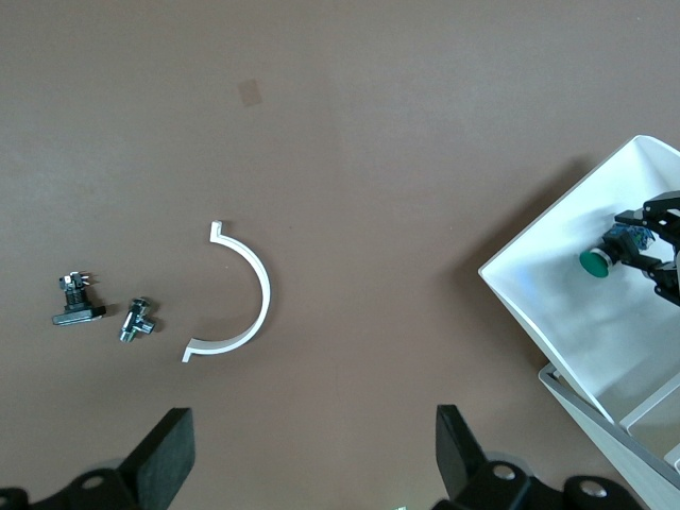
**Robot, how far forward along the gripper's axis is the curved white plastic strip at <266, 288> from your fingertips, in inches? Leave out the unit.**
15

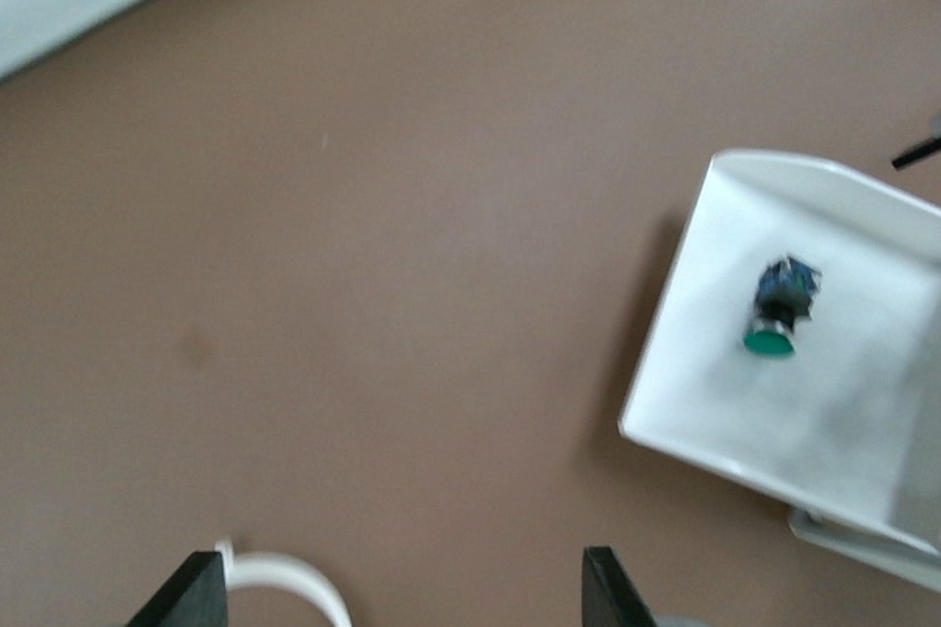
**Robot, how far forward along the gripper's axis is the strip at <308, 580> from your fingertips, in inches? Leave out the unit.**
13

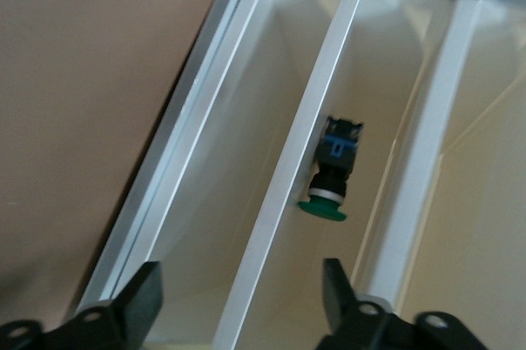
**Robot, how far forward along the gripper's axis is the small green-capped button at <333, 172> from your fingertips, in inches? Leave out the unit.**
3

